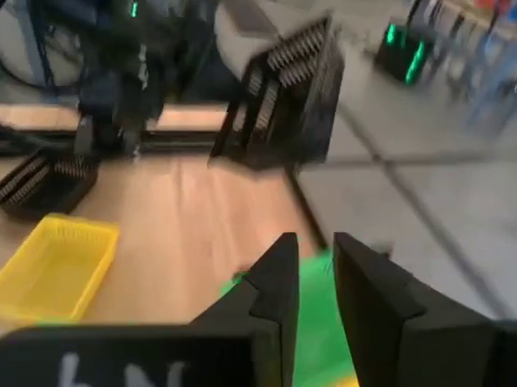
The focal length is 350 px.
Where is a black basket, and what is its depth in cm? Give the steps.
Location: (43, 188)
Opposite edges: (13, 215), (82, 156)
Size in pixels = √((82 − 13)² + (215 − 156)²) = 91 px
Actual size ≈ 15.8 cm
Distance from the camera = focal length × actual size ÷ size in pixels = 350 × 15.8 ÷ 91 = 60.8 cm
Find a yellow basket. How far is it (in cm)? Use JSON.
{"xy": [43, 286], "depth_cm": 50.4}
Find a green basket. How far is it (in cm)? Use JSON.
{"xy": [321, 348], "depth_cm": 36.5}
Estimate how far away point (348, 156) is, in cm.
218.4
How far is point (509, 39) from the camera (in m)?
2.19
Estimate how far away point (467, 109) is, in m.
2.91
